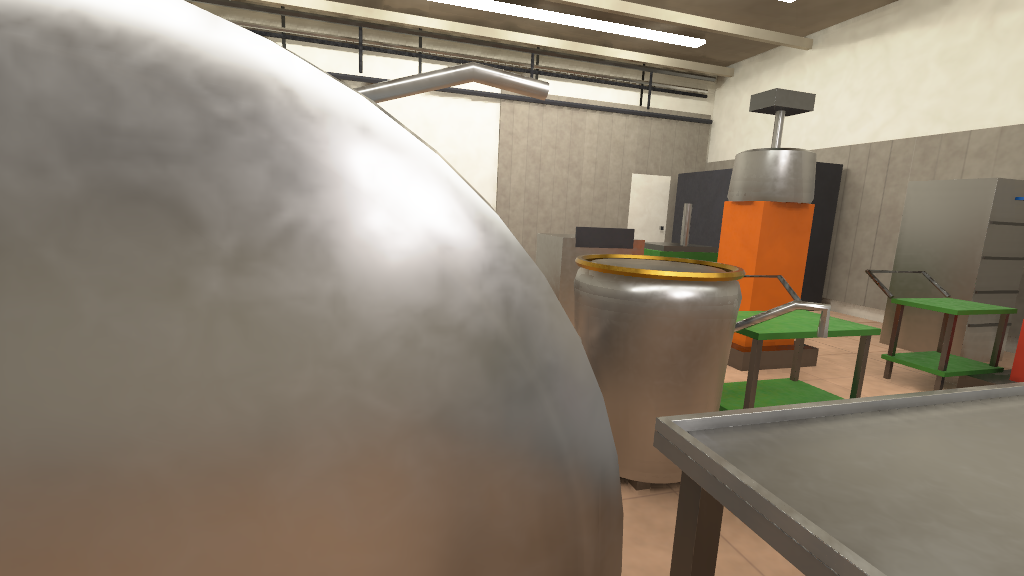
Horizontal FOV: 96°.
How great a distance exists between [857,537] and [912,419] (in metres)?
0.665

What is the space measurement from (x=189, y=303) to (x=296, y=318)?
87 millimetres

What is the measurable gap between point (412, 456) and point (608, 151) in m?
9.726

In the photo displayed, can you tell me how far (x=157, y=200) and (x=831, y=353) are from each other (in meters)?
6.013

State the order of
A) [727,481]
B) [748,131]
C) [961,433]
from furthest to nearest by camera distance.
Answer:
1. [748,131]
2. [961,433]
3. [727,481]

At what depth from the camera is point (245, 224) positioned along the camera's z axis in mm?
410

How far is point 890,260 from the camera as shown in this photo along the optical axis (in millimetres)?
6601

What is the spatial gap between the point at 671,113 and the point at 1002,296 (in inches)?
253.33

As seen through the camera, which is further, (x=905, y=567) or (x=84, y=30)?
(x=905, y=567)

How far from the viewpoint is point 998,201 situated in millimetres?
4601

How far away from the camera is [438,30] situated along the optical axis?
25.827 ft

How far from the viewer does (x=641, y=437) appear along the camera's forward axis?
7.385ft

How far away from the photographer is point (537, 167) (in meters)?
9.143

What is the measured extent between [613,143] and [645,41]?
1885 mm

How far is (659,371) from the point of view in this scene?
2.170m

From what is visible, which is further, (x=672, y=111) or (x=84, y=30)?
(x=672, y=111)

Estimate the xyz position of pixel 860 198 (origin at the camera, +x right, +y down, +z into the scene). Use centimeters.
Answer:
(524.4, -134.7, 700.3)

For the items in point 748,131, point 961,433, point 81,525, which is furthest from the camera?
point 748,131

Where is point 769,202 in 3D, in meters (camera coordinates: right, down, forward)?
(2.341, -0.777, 4.231)

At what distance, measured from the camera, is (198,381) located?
420 mm

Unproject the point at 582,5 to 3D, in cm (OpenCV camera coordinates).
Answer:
(101.0, -404.6, 666.6)

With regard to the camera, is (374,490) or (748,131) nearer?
(374,490)

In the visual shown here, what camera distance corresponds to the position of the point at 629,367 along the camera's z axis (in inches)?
87.05
